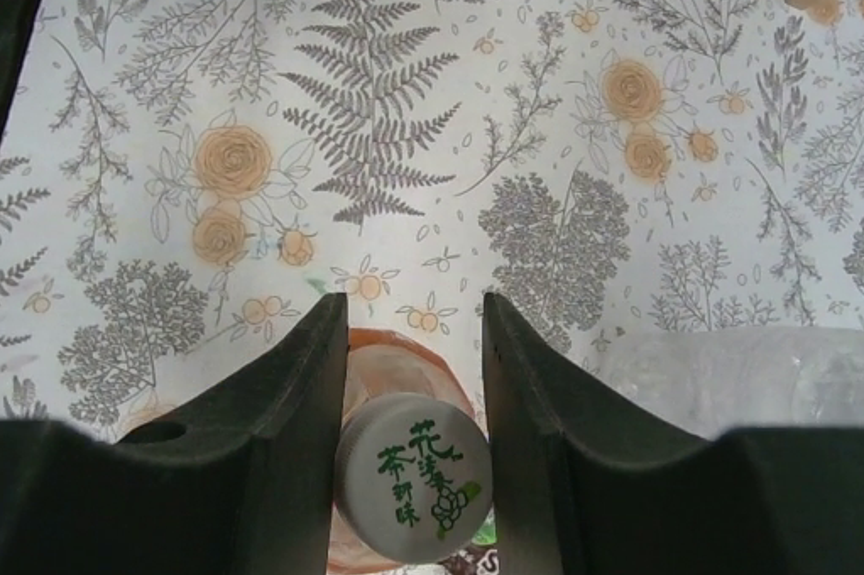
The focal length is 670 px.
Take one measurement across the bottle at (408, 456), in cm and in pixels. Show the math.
True size ≈ 2.7 cm
Edges: (339, 451), (489, 463)
Apparent size = √((489 − 339)² + (463 − 451)²) = 150 px
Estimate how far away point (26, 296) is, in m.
0.322
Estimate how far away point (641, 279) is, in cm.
38.3
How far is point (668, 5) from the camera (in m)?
0.418
